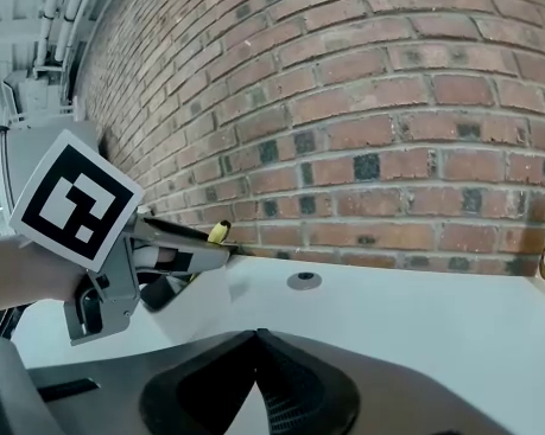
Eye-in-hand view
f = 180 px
- I want the one farther from the camera, the surface at (279, 314) or the surface at (238, 218).
(1) the surface at (279, 314)
(2) the surface at (238, 218)
- (2) the surface at (238, 218)
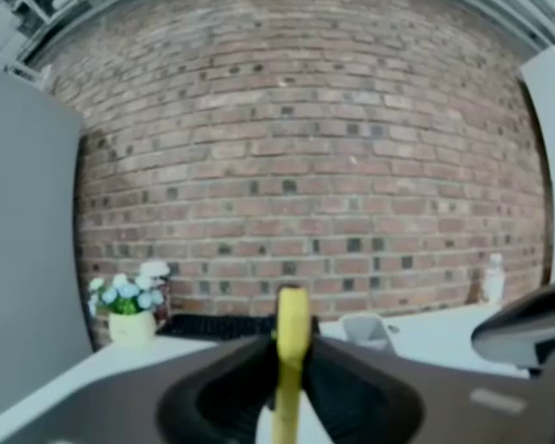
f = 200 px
- I want the one farther from the camera, the surface at (190, 338) or the surface at (447, 108).
(1) the surface at (447, 108)
(2) the surface at (190, 338)
- (1) the surface at (447, 108)
